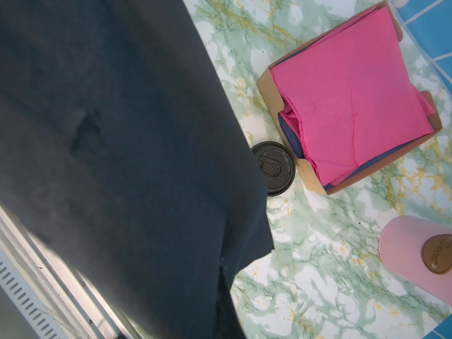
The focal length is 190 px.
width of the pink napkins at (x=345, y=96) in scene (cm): 20
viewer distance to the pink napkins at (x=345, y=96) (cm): 29
